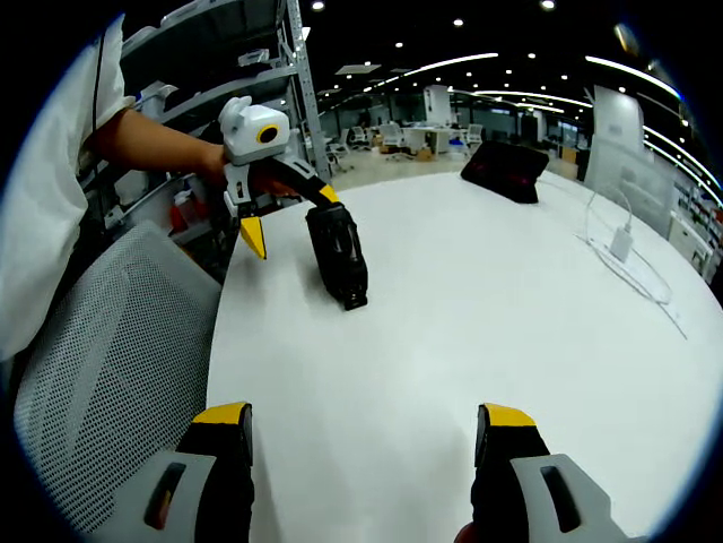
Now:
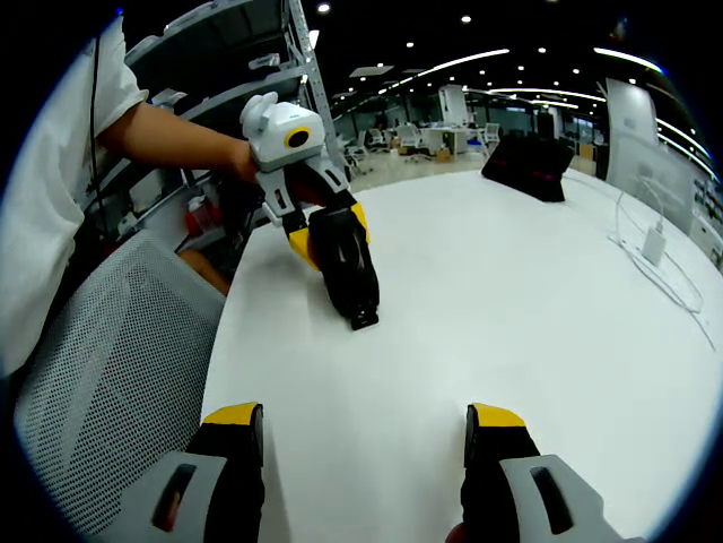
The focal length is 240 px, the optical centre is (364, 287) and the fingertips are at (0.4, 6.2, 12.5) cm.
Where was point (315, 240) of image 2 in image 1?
[315, 233]
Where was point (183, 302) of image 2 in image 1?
[182, 291]
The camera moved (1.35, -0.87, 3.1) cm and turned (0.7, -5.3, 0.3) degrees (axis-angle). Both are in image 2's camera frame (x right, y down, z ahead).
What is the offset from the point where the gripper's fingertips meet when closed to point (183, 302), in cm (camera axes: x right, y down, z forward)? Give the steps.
Same point in image 1: (182, 291)
Lens distortion: large, but it mostly cancels out here
With the camera's turn undone = (182, 291) rotated by (-0.7, 5.3, -0.3) degrees = (215, 294)
Parallax in x = 215 − 183 = 32 px
Pixels from centre = 215 − 364 = -149 px
Depth = (focal length × move right − pixels from centre × move ahead) / parallax = (240 × 1.35 − (-149) × 3.1) / 32 = (324 − (-461.9)) / 32 = 785.9 / 32 = 24.6 cm
Right of the camera ≈ -23.5 cm
Down from the camera ≈ 2.0 cm
From the fingertips = (right, down, depth) − fingertips = (-23.5, 2.0, 24.6) − (0.4, 6.2, 12.5) = (-23.9, -4.2, 12.1) cm
Would the fingertips close on that exact spot? no
